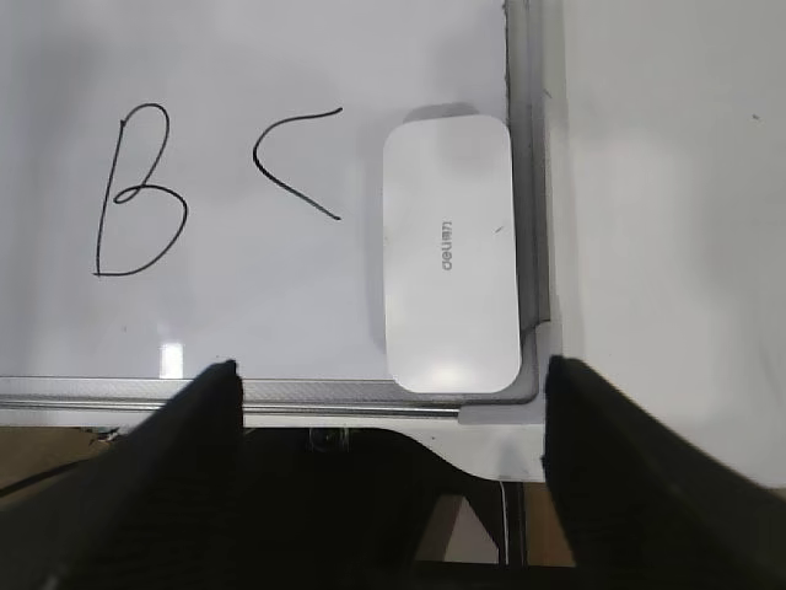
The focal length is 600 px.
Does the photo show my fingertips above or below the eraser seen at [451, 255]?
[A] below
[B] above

[A] below

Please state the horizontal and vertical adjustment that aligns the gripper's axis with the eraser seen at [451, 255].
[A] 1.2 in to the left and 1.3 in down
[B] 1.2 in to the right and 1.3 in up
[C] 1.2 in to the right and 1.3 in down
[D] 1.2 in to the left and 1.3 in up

[C] 1.2 in to the right and 1.3 in down

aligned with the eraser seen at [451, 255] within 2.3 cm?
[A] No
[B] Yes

[A] No

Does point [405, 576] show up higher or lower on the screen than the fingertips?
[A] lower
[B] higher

[A] lower

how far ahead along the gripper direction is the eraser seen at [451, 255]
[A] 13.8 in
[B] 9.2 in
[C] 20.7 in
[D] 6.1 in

[D] 6.1 in

